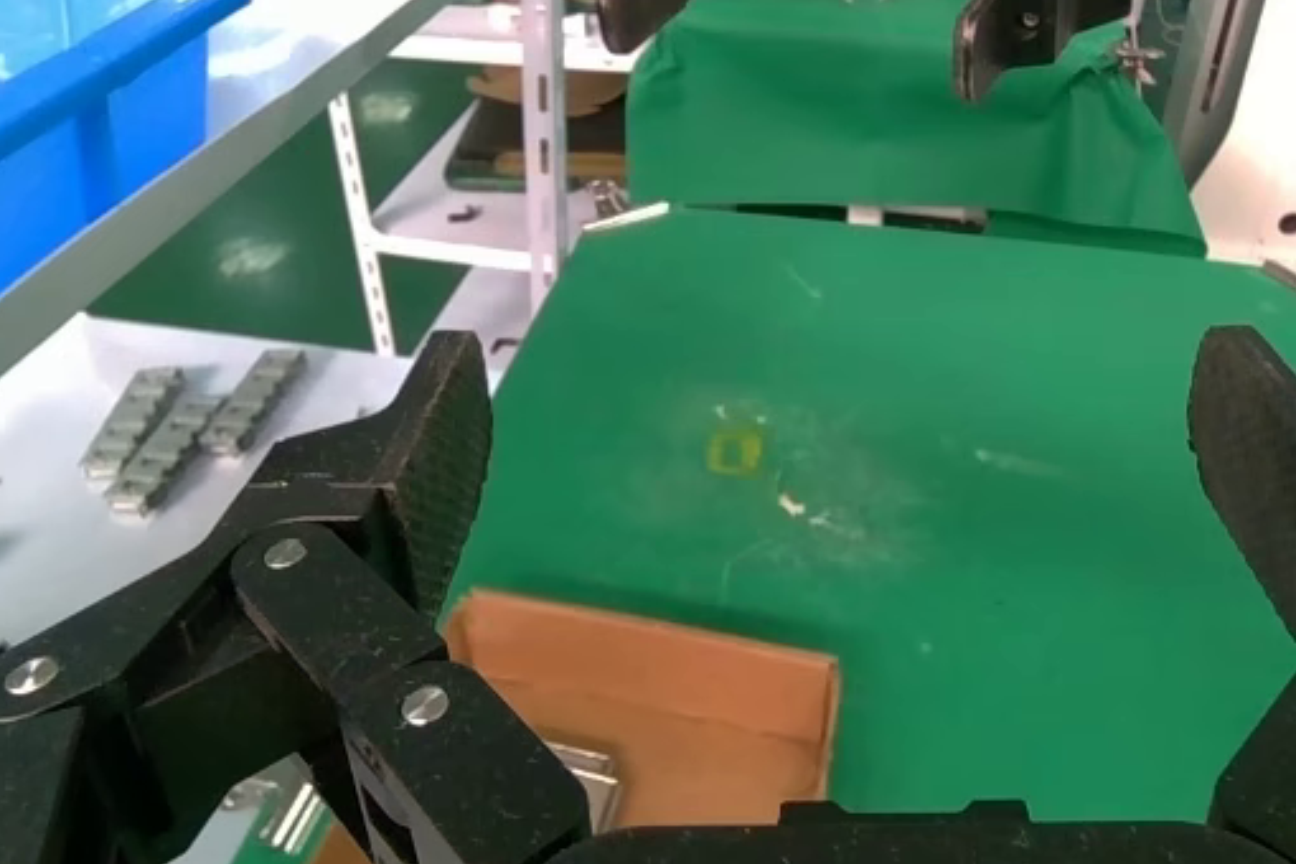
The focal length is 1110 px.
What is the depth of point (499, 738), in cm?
8.4
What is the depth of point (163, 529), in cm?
75.0
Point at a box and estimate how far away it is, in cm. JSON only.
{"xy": [707, 707], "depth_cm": 51.1}
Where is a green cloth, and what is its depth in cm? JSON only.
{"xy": [799, 110], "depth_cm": 135.3}
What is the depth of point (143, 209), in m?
0.353
